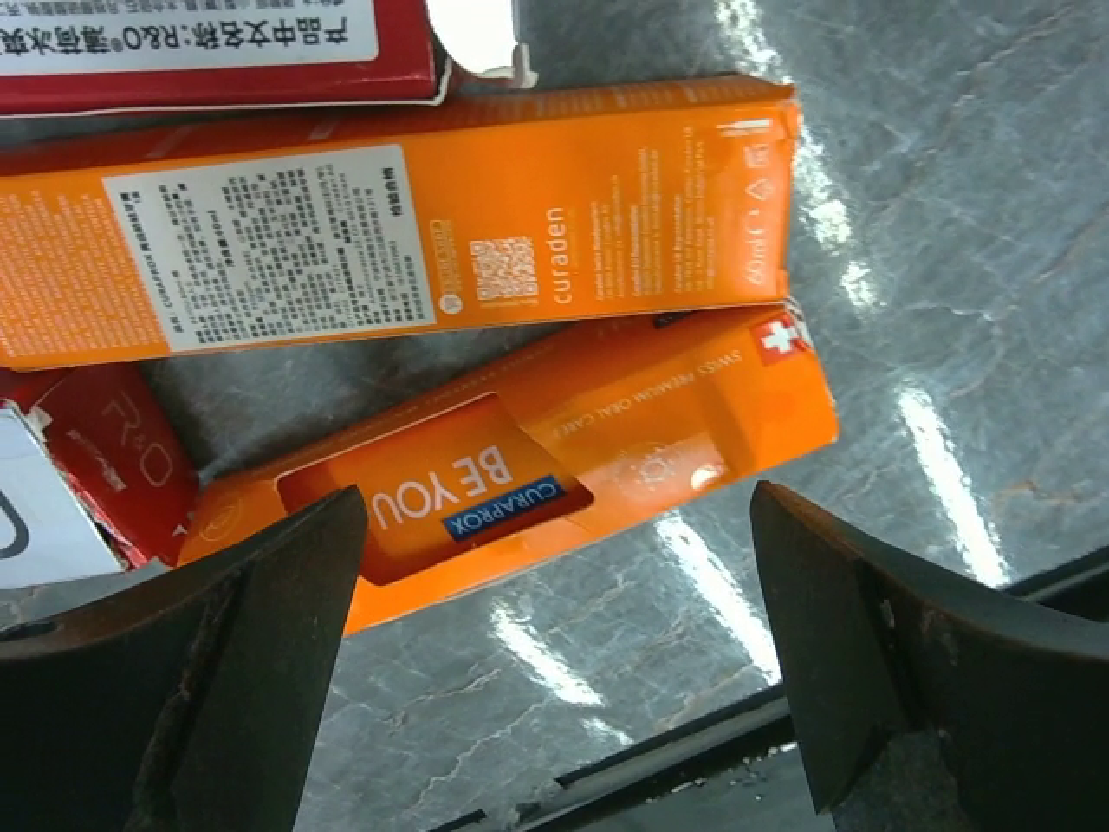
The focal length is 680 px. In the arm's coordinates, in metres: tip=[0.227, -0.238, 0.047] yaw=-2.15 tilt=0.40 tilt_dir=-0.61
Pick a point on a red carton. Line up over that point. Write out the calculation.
Red carton: at (208, 44)
Where the gripper would land: (556, 477)
Offset right in the picture ≈ -0.053 m
Offset up in the picture ≈ 0.088 m
Picture right, in the arm's axes = (cos(yaw), sin(yaw)) = (cos(-2.15), sin(-2.15)) = (-0.547, -0.837)
Picture up, in the arm's axes = (-sin(yaw), cos(yaw)) = (0.837, -0.547)
Move = offset right × picture right + offset up × picture up = -0.053 × (-0.547, -0.837) + 0.088 × (0.837, -0.547) = (0.103, -0.004) m
Target = tip + move = (0.227, -0.238) + (0.103, -0.004) = (0.330, -0.242) m
Length of the move = √(0.103² + (-0.004)²) = 0.103 m
Already lined up (within 0.02 m)? 0.103 ≥ 0.02, so no
